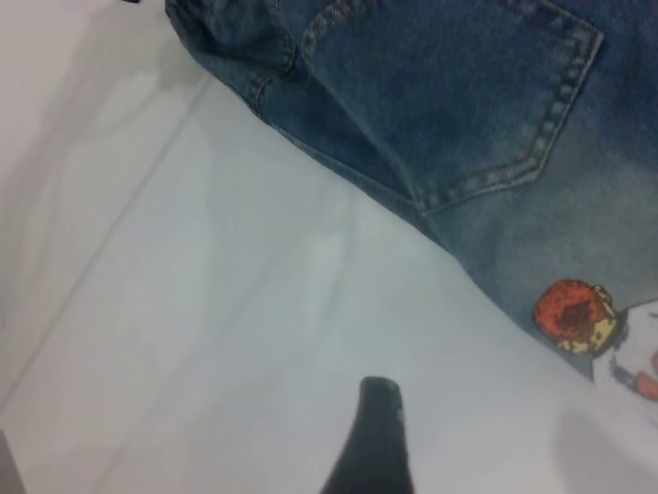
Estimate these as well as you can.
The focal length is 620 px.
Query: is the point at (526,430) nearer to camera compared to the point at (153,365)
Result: yes
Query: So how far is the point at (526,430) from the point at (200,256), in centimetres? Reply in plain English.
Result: The point at (200,256) lies at a distance from the point at (526,430) of about 21.6 cm.
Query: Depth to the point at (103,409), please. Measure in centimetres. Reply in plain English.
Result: Measured from the camera, the point at (103,409) is 39.7 cm away.
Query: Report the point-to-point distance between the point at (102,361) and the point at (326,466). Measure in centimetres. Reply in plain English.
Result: The straight-line distance between the point at (102,361) and the point at (326,466) is 17.8 cm.
